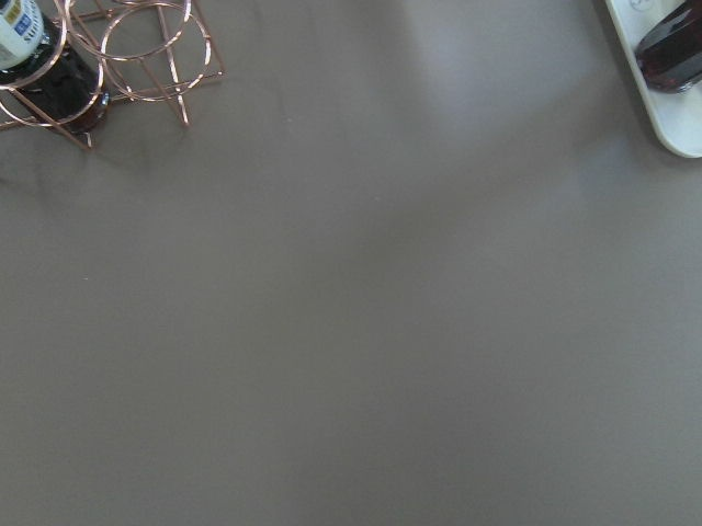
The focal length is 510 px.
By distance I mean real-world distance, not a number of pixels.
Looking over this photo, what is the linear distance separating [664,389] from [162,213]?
1.440 feet

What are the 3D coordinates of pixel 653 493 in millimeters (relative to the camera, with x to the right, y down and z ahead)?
(245, 185, 413)

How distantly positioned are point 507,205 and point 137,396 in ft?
1.103

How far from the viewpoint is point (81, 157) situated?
0.412m

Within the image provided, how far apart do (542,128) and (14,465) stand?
1.650 ft

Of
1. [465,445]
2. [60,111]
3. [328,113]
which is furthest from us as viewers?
[328,113]

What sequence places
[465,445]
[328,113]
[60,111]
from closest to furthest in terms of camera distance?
[60,111], [465,445], [328,113]

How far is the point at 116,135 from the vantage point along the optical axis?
41.6 cm

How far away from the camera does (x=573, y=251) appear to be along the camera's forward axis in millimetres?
434

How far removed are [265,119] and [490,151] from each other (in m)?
0.193

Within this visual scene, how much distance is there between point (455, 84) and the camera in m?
0.444

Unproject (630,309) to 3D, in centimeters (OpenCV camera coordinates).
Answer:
(23.6, 3.7, 43.2)

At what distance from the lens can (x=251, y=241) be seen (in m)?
0.413

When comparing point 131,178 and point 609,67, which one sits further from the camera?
point 609,67

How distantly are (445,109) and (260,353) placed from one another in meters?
0.259

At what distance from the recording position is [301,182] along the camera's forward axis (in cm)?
42.2

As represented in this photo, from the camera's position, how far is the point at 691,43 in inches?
15.39

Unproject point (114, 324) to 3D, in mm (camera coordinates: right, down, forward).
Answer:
(-185, 46, 398)

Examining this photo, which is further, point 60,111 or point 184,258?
point 184,258

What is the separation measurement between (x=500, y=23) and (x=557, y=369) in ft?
1.008

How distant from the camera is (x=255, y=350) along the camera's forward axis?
1.322ft

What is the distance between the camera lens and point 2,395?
387 mm

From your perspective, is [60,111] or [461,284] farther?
[461,284]
